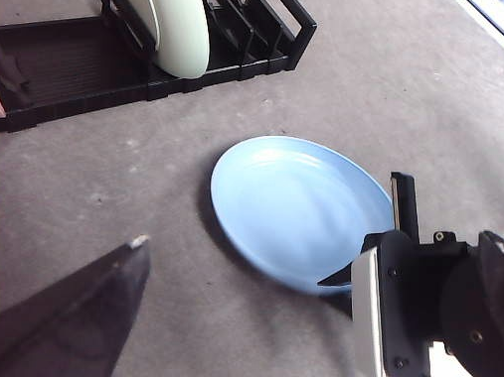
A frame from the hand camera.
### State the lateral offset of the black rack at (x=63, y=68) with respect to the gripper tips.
left: 254 mm

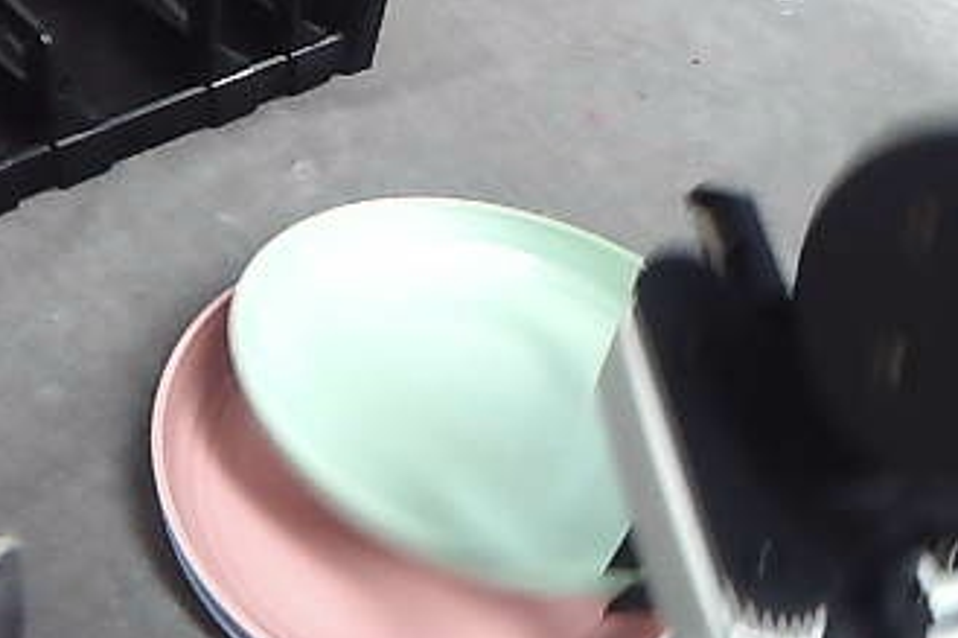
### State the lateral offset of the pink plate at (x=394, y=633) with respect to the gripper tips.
left: 45 mm

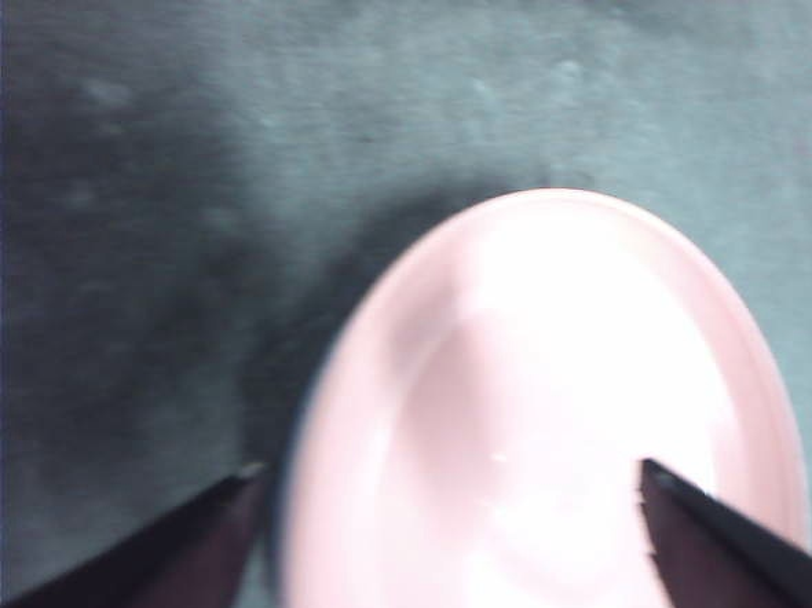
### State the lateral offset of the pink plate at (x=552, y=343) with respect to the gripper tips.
right: 35 mm

